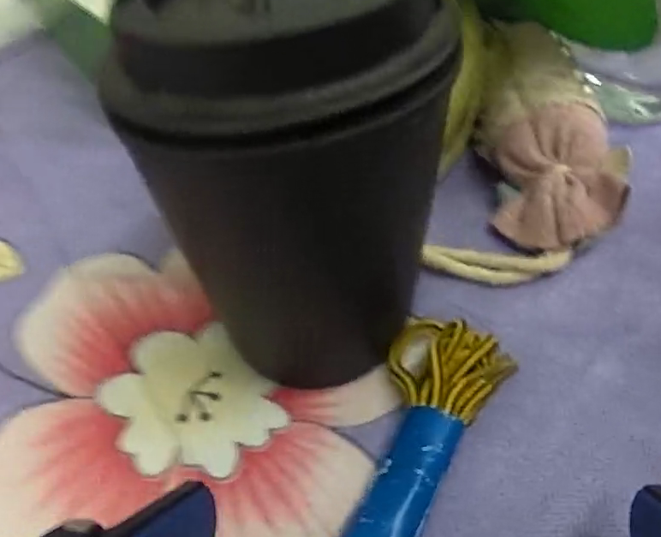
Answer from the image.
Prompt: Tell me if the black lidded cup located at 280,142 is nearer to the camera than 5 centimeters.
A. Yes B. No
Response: B

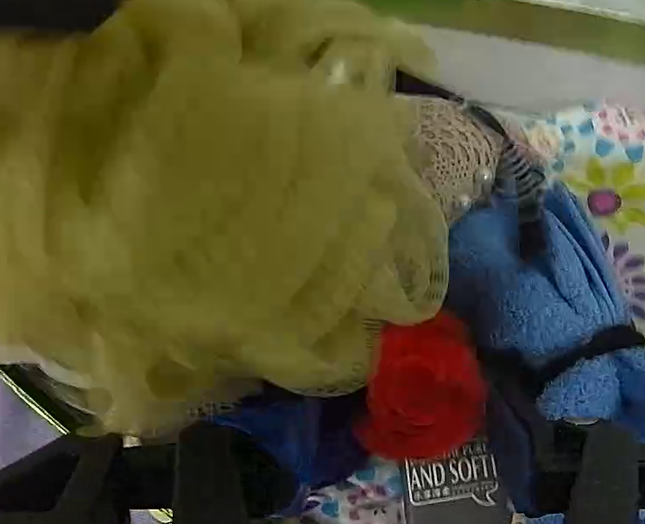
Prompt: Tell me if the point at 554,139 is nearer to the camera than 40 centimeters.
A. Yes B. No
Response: A

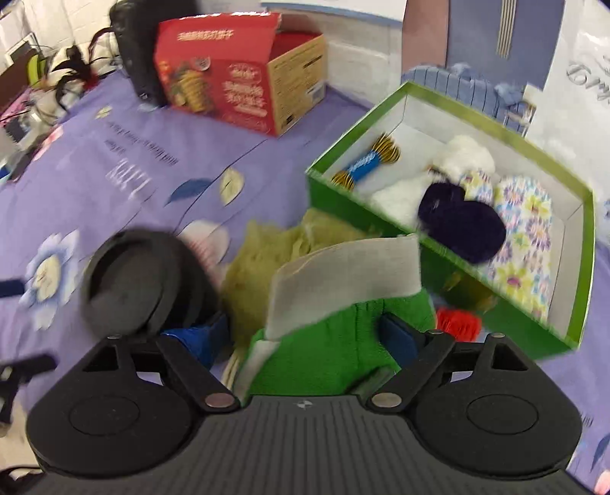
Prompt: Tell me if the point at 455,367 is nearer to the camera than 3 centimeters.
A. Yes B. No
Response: B

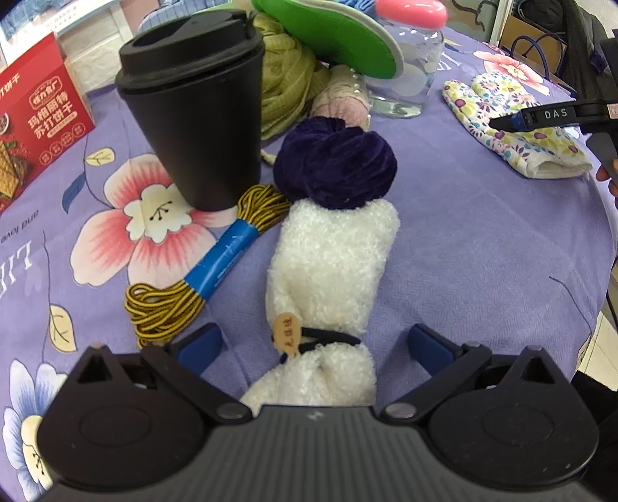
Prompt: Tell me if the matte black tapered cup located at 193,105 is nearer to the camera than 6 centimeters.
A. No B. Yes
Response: A

